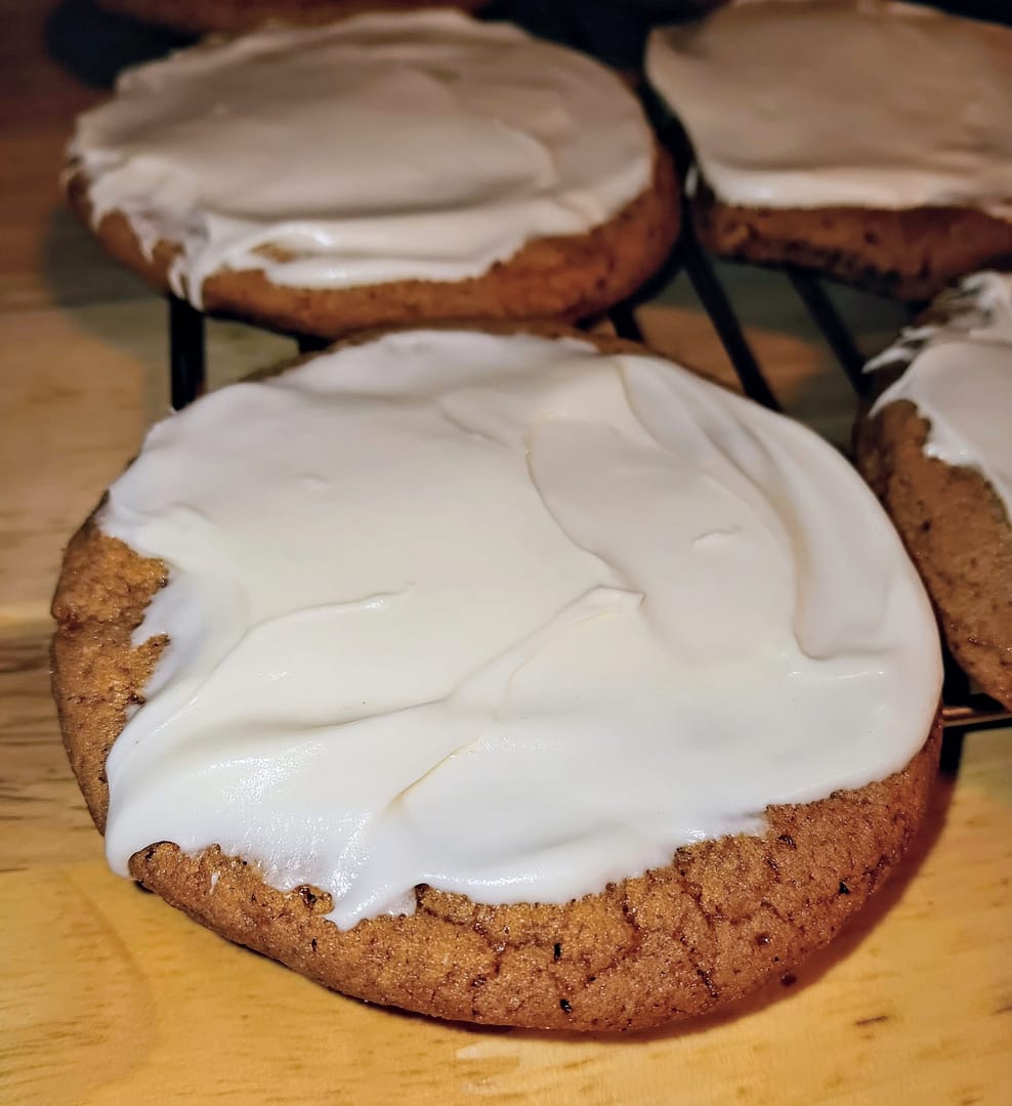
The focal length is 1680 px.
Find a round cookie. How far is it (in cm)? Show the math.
Location: (544, 938)
Edges: (53, 652), (923, 805)
Size in the image = √((923 − 53)² + (805 − 652)²) = 883 px
True size ≈ 8.1 cm
Depth = focal length × true size ÷ size in the image = 1680 × 8.1 ÷ 883 = 15.4 cm
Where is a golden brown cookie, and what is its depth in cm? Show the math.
Location: (498, 944)
Edges: (67, 746), (823, 944)
Size in the image = √((823 − 67)² + (944 − 746)²) = 781 px
True size ≈ 7.1 cm
Depth = focal length × true size ÷ size in the image = 1680 × 7.1 ÷ 781 = 15.3 cm
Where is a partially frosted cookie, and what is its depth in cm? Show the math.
Location: (499, 676)
Edges: (54, 609), (937, 735)
Size in the image = √((937 − 54)² + (735 − 609)²) = 892 px
True size ≈ 8.4 cm
Depth = focal length × true size ÷ size in the image = 1680 × 8.4 ÷ 892 = 15.8 cm
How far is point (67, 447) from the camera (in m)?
0.207
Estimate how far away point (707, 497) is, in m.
0.172
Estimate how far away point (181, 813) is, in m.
0.152
